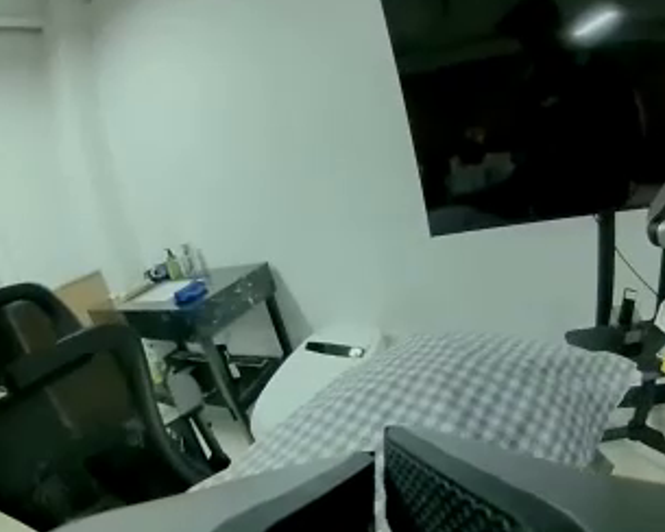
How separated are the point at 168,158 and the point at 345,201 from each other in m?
1.050

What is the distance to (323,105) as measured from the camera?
4.005 ft

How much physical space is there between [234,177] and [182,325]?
71.3cm

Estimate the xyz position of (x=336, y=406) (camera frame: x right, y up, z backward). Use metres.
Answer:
(0.003, -0.166, -0.370)

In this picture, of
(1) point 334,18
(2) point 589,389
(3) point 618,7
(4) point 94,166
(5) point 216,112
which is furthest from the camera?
(4) point 94,166

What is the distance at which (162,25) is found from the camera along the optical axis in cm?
142.0

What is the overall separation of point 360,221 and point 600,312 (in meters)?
0.920

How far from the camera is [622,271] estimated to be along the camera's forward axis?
912 mm

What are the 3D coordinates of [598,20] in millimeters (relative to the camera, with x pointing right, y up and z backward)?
(538, 528, -462)

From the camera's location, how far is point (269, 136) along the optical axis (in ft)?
4.482

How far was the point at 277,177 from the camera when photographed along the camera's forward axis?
141.7 centimetres

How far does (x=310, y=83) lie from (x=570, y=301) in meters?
1.312

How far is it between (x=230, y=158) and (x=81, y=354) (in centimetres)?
121.6

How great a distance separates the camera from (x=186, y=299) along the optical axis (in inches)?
50.15

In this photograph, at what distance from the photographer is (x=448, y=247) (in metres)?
1.194

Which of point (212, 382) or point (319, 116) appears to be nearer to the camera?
point (319, 116)

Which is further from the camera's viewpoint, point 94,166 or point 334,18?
point 94,166

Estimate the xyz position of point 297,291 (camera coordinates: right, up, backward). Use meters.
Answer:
(-0.169, -0.120, -1.582)

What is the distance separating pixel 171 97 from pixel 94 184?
0.760 metres

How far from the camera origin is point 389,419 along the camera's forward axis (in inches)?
12.75

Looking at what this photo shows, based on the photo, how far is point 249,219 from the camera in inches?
61.51

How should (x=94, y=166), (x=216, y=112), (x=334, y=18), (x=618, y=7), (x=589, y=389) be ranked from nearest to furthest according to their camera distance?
(x=589, y=389) → (x=618, y=7) → (x=334, y=18) → (x=216, y=112) → (x=94, y=166)
